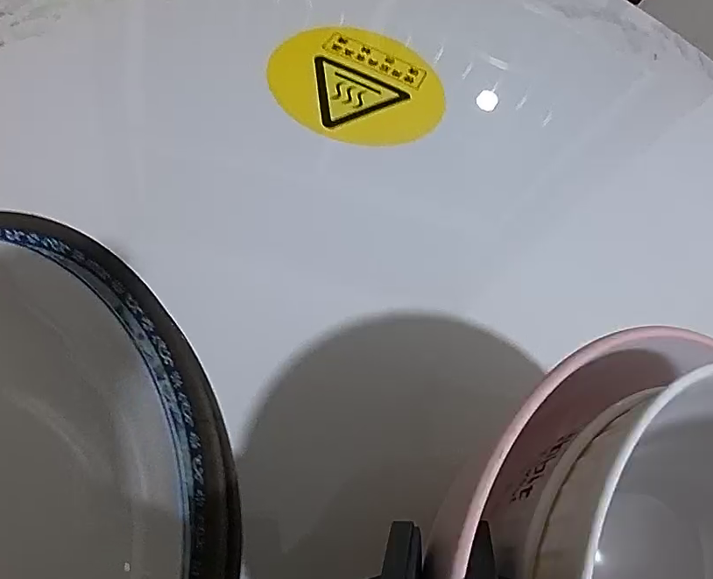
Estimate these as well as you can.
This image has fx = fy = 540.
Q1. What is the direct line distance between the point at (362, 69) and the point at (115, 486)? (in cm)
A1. 23.8 cm

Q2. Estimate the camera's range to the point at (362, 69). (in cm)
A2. 28.4 cm

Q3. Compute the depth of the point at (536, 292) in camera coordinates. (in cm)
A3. 24.5 cm

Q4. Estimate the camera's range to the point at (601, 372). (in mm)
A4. 124 mm

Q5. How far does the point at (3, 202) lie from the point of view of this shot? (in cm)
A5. 20.0 cm

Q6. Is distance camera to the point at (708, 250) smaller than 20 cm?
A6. no

